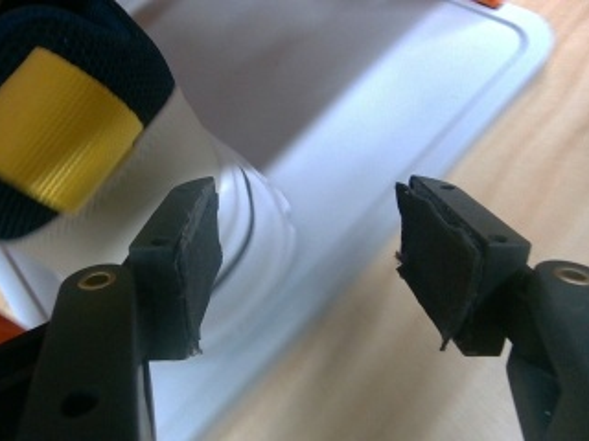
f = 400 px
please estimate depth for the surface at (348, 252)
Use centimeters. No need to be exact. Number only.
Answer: 15
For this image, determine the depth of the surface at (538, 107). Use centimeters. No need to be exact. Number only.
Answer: 17
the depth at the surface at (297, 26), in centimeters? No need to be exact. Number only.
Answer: 21
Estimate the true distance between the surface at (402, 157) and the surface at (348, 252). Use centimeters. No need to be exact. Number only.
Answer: 5
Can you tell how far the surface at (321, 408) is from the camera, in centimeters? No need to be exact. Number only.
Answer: 14
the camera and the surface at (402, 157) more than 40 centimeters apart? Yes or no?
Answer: No.
